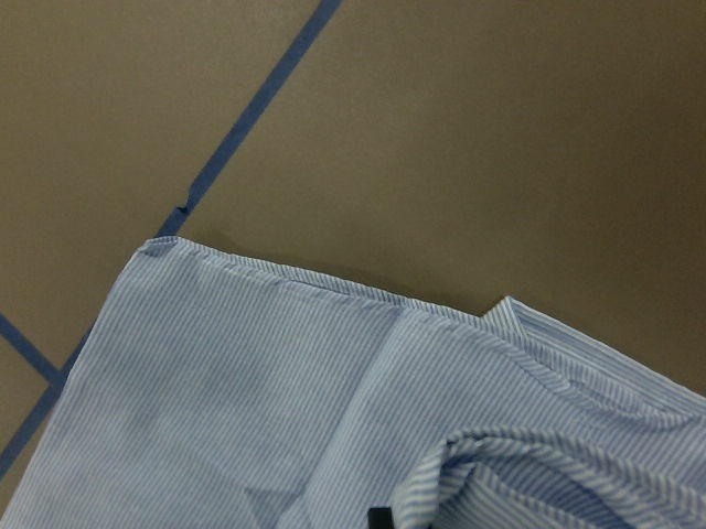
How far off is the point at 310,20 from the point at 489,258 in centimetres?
15.9

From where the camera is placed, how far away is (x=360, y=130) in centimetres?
26.6

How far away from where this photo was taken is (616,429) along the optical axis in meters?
0.223

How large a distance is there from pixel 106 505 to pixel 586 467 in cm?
24.0

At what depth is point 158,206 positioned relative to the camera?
289 mm

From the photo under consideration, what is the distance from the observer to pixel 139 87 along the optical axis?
0.972 feet

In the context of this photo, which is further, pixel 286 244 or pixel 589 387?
pixel 286 244

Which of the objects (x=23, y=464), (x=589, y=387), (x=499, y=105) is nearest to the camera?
(x=589, y=387)

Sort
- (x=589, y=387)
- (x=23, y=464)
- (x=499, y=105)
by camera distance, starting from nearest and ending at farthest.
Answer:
(x=589, y=387), (x=499, y=105), (x=23, y=464)

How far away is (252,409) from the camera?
257 mm

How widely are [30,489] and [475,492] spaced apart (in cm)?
24.3

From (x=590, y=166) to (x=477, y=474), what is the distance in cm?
15.0

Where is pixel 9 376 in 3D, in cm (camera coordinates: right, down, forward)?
(-20.7, 6.8, 30.5)

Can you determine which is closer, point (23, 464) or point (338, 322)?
point (338, 322)

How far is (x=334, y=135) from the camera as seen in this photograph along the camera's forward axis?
268 millimetres

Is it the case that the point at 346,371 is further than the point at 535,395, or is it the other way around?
the point at 346,371

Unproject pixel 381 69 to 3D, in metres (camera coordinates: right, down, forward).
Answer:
(0.014, -0.100, 0.265)

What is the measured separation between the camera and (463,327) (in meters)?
0.235

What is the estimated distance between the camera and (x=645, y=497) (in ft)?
0.684

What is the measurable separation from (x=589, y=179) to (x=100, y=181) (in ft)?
0.872

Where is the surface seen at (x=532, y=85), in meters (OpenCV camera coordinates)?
(0.087, -0.087, 0.249)

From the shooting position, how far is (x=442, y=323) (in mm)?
239

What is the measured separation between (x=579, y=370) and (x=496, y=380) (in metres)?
0.037
